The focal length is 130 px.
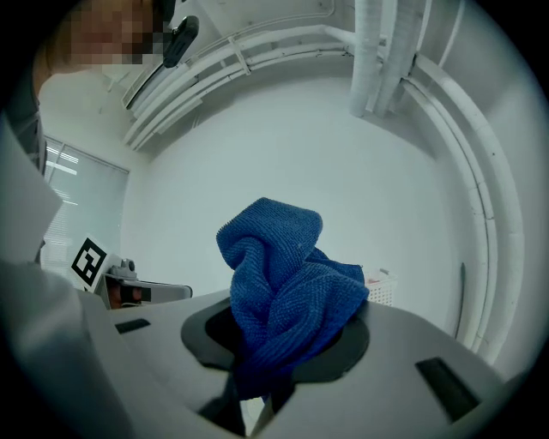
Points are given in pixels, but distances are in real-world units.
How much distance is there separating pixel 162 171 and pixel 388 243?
2298 mm

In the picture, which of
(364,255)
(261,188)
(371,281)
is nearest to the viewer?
(371,281)

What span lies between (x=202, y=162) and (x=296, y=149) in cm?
85.1

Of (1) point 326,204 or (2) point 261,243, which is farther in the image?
(1) point 326,204

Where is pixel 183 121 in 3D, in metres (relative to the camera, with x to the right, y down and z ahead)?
(-1.380, -1.451, 1.403)

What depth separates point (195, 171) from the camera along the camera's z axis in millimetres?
1064

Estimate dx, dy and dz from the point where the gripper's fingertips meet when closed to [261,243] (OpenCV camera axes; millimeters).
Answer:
(-2, -38, -31)

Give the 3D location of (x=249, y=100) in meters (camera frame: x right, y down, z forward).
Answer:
(-0.277, -1.214, 1.042)

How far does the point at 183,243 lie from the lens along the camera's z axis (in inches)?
37.73

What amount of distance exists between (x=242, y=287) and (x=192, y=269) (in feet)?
3.64

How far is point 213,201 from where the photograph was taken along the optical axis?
0.93 meters

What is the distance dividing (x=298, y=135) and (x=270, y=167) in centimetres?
31.9

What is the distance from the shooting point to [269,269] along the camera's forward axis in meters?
0.07

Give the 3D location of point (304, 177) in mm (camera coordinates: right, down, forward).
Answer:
(176, -258, 766)

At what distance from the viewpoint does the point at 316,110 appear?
0.81 m

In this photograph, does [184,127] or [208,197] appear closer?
[208,197]

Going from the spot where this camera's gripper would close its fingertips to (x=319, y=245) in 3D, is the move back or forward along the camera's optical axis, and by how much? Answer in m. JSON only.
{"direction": "forward", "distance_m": 0.576}

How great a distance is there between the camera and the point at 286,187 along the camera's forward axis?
2.592 feet

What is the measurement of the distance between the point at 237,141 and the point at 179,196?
2.448 ft

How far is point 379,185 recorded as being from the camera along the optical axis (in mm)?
626

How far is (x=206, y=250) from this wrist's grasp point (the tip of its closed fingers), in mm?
939

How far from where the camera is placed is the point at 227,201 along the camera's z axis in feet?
2.93

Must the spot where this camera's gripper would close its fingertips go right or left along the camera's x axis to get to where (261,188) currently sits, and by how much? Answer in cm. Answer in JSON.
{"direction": "left", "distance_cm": 9.2}

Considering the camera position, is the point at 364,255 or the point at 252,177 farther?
the point at 252,177

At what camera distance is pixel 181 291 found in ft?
0.52

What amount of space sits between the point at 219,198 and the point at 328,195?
759 mm

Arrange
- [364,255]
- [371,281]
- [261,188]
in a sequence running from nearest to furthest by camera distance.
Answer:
[371,281] → [364,255] → [261,188]
